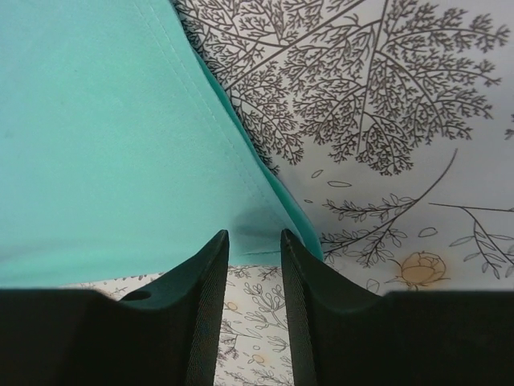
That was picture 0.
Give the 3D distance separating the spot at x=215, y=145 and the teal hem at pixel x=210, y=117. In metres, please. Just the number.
0.013

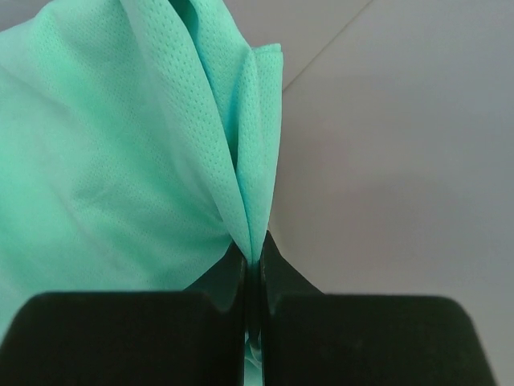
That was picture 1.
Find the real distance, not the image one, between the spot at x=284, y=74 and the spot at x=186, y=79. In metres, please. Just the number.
0.178

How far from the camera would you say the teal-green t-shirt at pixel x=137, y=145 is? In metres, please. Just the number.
0.161

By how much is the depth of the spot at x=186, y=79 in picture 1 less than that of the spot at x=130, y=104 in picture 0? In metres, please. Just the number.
0.037

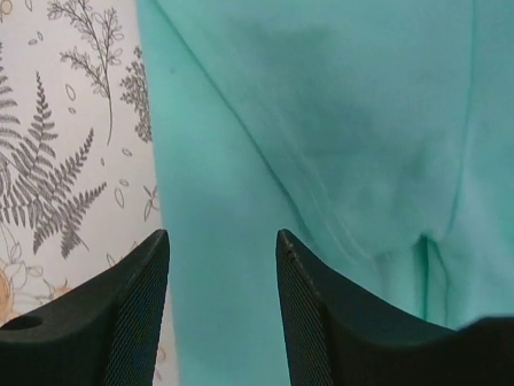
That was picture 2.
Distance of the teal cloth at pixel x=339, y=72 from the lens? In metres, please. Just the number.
0.186

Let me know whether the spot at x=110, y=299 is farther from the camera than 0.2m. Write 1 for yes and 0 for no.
0

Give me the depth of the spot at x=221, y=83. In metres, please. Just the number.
0.201

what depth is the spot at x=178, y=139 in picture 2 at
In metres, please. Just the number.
0.210

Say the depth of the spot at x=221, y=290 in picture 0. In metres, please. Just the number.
0.120

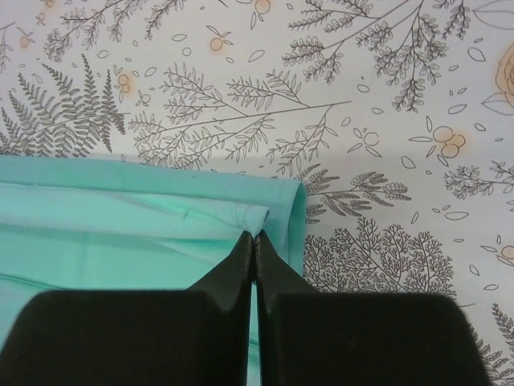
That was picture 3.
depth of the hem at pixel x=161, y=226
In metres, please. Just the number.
0.200

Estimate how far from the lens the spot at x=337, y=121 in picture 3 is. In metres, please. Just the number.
0.186

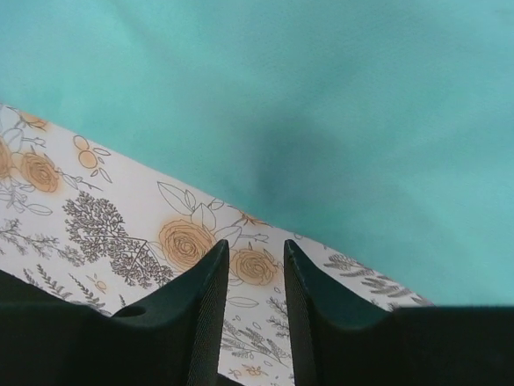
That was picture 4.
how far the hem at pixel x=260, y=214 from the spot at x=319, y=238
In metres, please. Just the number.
0.033

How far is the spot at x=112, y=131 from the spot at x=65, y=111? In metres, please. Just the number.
0.030

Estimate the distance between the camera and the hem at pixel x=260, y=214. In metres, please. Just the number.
0.182

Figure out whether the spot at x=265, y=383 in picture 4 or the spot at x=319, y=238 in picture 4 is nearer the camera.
spot at x=319, y=238 in picture 4

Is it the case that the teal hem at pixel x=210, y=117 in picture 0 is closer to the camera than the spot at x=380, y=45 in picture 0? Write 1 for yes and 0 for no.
0

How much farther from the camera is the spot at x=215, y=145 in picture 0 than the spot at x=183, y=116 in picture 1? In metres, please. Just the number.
0.031

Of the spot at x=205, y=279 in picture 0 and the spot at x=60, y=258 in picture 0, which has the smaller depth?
spot at x=205, y=279 in picture 0

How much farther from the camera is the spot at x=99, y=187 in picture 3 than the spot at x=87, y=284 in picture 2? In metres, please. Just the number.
0.146

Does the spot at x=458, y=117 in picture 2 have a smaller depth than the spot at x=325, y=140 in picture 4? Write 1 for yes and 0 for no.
0

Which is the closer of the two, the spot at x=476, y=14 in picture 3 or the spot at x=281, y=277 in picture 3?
spot at x=281, y=277 in picture 3

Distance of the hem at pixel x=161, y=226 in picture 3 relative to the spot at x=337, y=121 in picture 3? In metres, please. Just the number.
0.126

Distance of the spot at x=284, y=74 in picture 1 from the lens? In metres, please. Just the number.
0.264

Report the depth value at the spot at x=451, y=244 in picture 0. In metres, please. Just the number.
0.121

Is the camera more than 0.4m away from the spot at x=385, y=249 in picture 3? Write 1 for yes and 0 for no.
0

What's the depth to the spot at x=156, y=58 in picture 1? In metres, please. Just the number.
0.103

